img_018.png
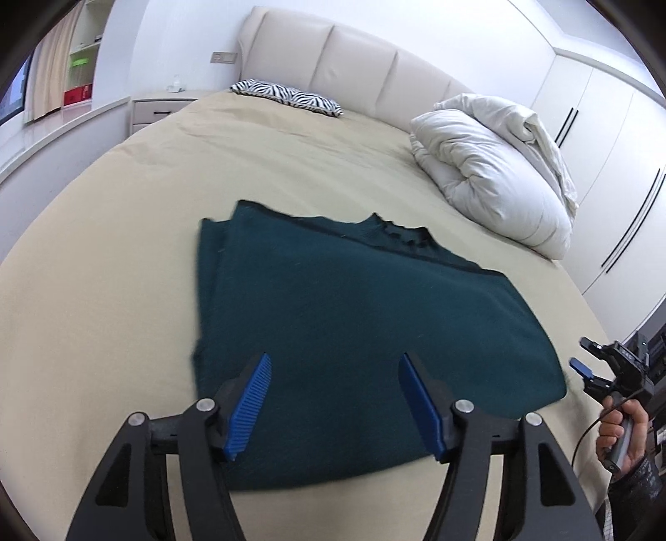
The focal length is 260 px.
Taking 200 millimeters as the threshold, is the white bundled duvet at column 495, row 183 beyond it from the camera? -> yes
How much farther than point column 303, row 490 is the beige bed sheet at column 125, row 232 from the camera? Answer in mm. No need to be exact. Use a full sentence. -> The depth of the beige bed sheet at column 125, row 232 exceeds that of point column 303, row 490 by 74 millimeters.
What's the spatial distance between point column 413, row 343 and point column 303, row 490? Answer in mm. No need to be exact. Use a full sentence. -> Between point column 413, row 343 and point column 303, row 490, the distance is 141 millimeters.
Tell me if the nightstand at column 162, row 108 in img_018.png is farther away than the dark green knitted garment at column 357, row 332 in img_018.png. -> yes
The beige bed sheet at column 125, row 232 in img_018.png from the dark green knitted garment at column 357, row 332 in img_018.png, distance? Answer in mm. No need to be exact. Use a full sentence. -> Taking depth into account, the beige bed sheet at column 125, row 232 in img_018.png and the dark green knitted garment at column 357, row 332 in img_018.png are 243 millimeters apart.
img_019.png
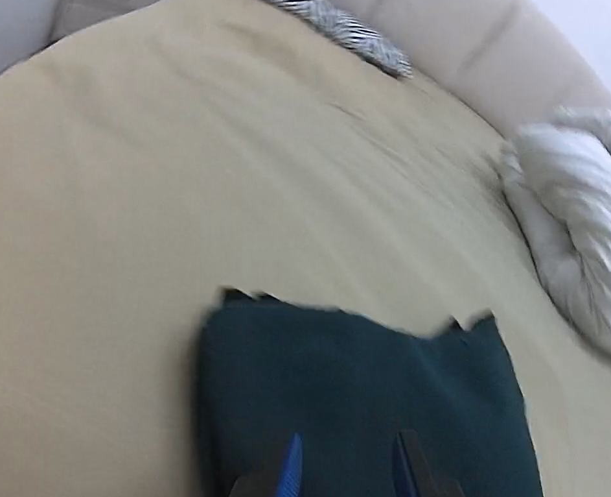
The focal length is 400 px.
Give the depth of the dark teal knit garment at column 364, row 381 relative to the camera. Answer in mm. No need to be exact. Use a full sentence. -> The distance between the camera and the dark teal knit garment at column 364, row 381 comes out to 184 millimeters.
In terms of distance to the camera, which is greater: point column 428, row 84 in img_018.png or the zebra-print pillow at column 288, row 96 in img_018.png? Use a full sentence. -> Out of point column 428, row 84 in img_018.png and the zebra-print pillow at column 288, row 96 in img_018.png, the one further from the camera is point column 428, row 84 in img_018.png.
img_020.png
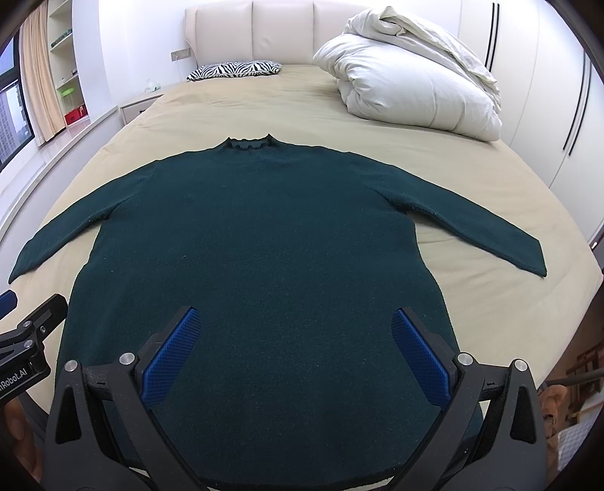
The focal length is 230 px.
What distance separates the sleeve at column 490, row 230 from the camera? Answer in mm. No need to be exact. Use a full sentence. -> The range from the camera to the sleeve at column 490, row 230 is 352 millimeters.
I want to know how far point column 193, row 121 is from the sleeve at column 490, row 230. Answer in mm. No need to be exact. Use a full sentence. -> A string stretched from point column 193, row 121 to the sleeve at column 490, row 230 would measure 874 millimeters.
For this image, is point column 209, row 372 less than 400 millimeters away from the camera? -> yes
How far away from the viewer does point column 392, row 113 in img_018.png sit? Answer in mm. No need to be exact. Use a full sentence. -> Judging by eye, point column 392, row 113 in img_018.png is 1355 millimeters from the camera.
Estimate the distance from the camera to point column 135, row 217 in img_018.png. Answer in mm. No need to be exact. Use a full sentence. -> Judging by eye, point column 135, row 217 in img_018.png is 204 millimeters from the camera.
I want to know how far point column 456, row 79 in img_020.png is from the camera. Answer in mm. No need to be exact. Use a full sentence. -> Seen from the camera, point column 456, row 79 in img_020.png lies at a depth of 561 millimeters.
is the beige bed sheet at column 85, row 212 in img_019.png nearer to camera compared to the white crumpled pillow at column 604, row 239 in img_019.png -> yes
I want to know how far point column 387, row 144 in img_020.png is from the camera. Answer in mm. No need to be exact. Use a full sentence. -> Measured from the camera, point column 387, row 144 in img_020.png is 556 millimeters away.
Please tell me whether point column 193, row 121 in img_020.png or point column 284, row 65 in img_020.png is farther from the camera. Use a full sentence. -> Of point column 193, row 121 in img_020.png and point column 284, row 65 in img_020.png, the more distant from the viewpoint is point column 284, row 65 in img_020.png.
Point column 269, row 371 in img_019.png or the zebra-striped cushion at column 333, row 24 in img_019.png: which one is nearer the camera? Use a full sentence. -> Between point column 269, row 371 in img_019.png and the zebra-striped cushion at column 333, row 24 in img_019.png, the lens is nearest to point column 269, row 371 in img_019.png.
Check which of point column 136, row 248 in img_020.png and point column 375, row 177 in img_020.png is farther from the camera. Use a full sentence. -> Of point column 136, row 248 in img_020.png and point column 375, row 177 in img_020.png, the more remote from the camera is point column 375, row 177 in img_020.png.
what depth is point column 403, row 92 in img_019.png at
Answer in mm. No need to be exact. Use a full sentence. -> The distance between the lens and point column 403, row 92 in img_019.png is 1049 millimeters.
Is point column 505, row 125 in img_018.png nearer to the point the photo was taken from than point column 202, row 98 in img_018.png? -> yes
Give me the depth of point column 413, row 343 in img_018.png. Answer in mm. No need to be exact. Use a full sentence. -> Judging by eye, point column 413, row 343 in img_018.png is 201 millimeters from the camera.
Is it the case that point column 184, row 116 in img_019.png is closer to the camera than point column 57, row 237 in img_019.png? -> no
